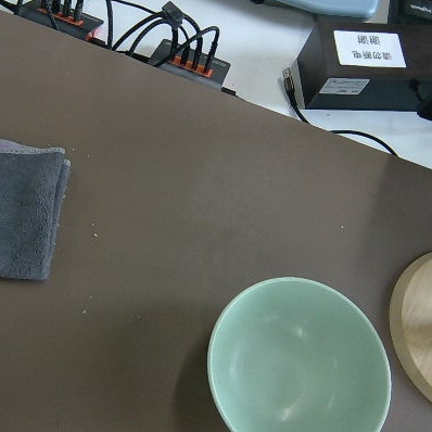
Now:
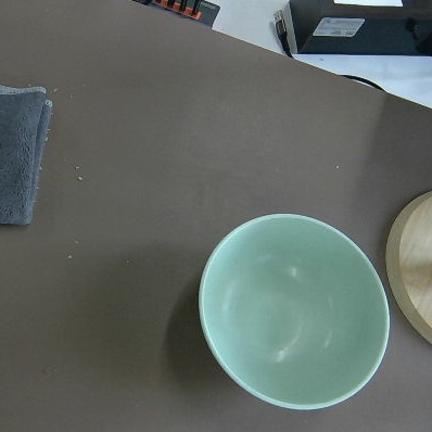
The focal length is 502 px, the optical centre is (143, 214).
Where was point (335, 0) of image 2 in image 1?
[341, 61]
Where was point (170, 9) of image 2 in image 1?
[183, 67]
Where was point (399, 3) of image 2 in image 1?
[403, 64]
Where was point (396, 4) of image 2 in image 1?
[400, 65]
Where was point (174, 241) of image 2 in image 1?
[184, 298]
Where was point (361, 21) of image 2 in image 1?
[366, 81]
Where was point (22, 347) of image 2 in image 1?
[37, 401]
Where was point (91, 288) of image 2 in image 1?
[104, 343]
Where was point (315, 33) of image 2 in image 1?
[321, 91]
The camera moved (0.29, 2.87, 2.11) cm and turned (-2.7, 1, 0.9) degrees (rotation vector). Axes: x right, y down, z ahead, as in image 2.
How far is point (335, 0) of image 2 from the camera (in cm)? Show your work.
In image 1: (341, 61)
Lens distortion: small
Without the rotation = (341, 61) rotated by (2.7, -1, -0.9) degrees = (331, 33)
Parallax in y = 33 - 0 = 33 px
Pixels from centre = 33 - 214 = -181 px
Depth = (focal length * move down - pixels from centre * move ahead) / parallax = (502 * 2.87 - (-181) * 2.11) / 33 = (1440.74 - (-381.91)) / 33 = 1822.65 / 33 = 55.2 cm
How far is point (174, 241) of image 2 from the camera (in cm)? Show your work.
In image 1: (184, 298)
Lens distortion: small
Without the rotation = (184, 298) rotated by (2.7, -1, -0.9) degrees = (176, 273)
Parallax in y = 273 - 241 = 32 px
Pixels from centre = 273 - 214 = 59 px
Depth = (focal length * move down - pixels from centre * move ahead) / parallax = (502 * 2.87 - 59 * 2.11) / 32 = (1440.74 - 124.49) / 32 = 1316.25 / 32 = 41.1 cm
